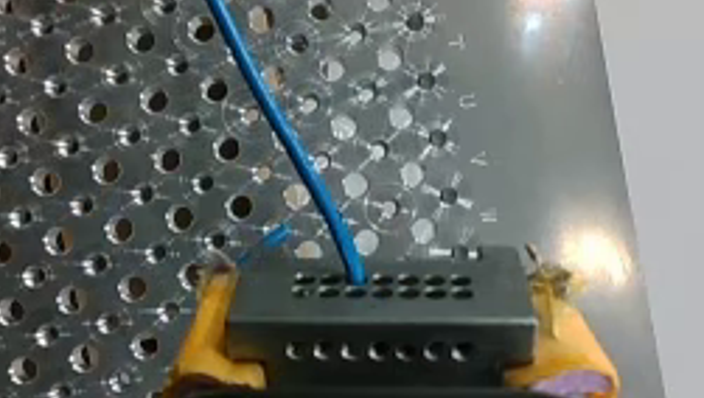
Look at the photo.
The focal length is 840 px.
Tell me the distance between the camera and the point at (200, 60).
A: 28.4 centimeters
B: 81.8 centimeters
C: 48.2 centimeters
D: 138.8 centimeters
A
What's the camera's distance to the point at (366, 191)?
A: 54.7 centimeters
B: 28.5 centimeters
B
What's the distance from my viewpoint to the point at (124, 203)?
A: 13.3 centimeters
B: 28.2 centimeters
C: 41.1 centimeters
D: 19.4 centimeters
B
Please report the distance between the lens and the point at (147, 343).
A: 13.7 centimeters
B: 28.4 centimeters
B
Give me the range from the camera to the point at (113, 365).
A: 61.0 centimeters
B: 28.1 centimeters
B
